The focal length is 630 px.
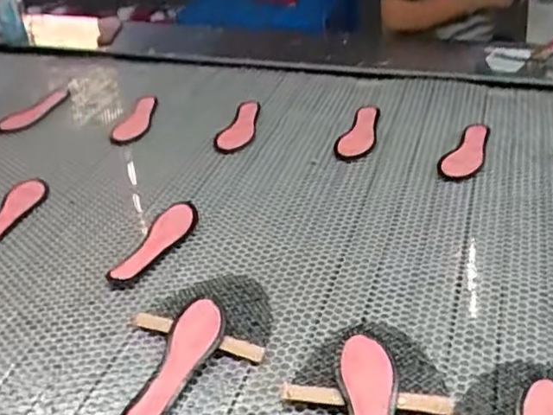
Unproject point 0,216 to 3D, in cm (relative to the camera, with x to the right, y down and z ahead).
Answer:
(-52.0, 1.7, 120.6)

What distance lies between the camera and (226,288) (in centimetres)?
101.3

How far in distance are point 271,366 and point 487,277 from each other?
37.9 centimetres

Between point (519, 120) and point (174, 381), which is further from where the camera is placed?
point (519, 120)

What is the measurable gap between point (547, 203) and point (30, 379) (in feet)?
3.013

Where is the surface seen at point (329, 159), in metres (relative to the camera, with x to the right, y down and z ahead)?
(0.112, -0.101, 1.324)

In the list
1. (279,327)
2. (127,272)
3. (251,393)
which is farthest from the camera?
(127,272)

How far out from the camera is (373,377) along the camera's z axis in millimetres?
817

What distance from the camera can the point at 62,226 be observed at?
3.948 feet

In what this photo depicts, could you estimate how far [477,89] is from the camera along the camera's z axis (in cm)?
157.5

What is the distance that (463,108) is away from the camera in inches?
58.51

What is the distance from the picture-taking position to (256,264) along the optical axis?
106.5 centimetres

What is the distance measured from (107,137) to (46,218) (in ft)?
1.162

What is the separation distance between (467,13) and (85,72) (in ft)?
3.690

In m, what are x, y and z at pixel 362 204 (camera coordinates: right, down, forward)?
(0.165, -0.006, 1.200)

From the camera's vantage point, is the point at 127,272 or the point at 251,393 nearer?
the point at 251,393

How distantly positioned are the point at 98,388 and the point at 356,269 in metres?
0.436

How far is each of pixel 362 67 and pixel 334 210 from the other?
0.796 meters

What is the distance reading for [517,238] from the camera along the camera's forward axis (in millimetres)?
1086

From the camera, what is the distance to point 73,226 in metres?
1.200

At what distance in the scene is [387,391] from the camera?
0.795 meters

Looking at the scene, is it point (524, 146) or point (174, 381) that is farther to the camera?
point (524, 146)

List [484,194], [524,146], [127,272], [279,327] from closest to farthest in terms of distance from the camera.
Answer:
[279,327]
[127,272]
[484,194]
[524,146]
